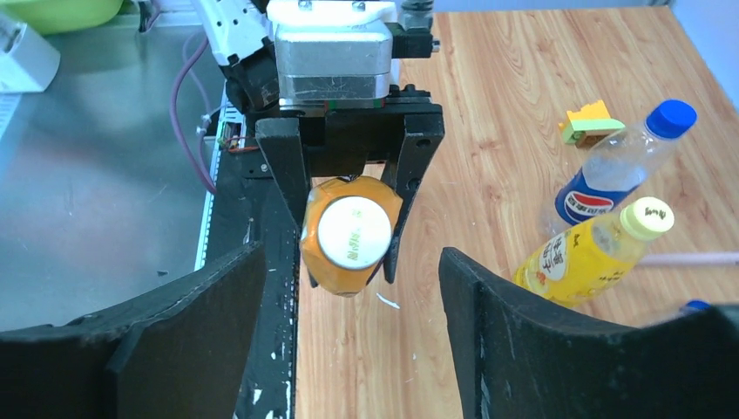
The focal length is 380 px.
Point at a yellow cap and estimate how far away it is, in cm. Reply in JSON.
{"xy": [647, 216], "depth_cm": 27.9}
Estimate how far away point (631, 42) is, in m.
0.69
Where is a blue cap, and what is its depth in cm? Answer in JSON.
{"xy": [670, 120], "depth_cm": 30.6}
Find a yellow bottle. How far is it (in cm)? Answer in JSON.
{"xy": [578, 265], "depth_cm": 34.4}
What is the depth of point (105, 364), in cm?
6.1
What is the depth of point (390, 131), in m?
0.20
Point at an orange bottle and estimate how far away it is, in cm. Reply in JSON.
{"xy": [352, 209], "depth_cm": 15.4}
